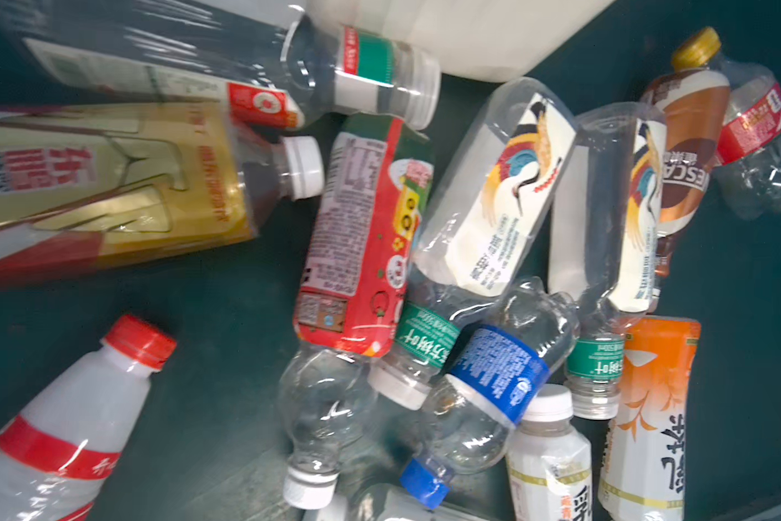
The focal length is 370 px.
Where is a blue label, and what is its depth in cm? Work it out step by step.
Location: (499, 367)
Endpoints: (466, 346), (535, 395)
Size in the image = √((535 - 466)² + (395 - 346)²) = 85 px
Actual size ≈ 5.1 cm
Depth = focal length · actual size / size in the image = 370 · 5.1 / 85 = 22.2 cm
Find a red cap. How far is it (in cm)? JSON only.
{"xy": [136, 339], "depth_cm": 19.4}
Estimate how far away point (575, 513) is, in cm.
25.9
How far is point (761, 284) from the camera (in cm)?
38.1
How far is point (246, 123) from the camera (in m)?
0.202
